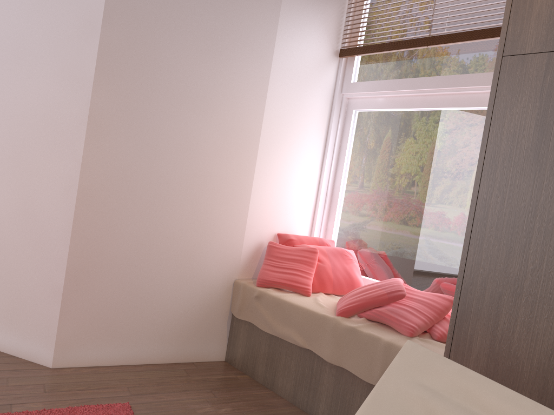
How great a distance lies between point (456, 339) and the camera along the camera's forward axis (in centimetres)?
195

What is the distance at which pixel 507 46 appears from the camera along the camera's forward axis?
1915mm

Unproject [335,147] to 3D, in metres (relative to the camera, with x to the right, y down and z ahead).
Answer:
(0.41, -0.43, 3.41)

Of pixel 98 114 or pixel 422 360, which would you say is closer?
pixel 422 360

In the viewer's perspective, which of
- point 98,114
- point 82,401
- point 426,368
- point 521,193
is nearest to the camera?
point 426,368

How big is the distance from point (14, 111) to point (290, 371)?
2.09 metres

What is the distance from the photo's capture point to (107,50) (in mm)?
2506

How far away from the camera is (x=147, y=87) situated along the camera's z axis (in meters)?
2.62

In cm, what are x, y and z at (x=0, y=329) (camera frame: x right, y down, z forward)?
(-153, 68, 265)

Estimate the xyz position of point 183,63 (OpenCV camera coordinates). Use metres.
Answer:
(-0.53, -0.81, 2.70)

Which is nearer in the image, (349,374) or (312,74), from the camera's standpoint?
(349,374)

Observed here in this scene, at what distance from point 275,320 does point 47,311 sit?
4.02ft

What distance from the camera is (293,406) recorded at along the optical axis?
2559 millimetres

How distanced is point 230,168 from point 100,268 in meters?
0.93

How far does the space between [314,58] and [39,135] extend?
1764 mm

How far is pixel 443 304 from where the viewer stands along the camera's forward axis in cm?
240

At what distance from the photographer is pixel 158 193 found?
272 centimetres

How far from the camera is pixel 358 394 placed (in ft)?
7.47

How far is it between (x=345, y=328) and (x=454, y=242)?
89cm

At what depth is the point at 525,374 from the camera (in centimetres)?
176

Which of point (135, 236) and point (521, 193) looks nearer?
point (521, 193)

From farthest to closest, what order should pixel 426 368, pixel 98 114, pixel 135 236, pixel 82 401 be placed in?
1. pixel 135 236
2. pixel 98 114
3. pixel 82 401
4. pixel 426 368

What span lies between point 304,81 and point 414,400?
2.35m
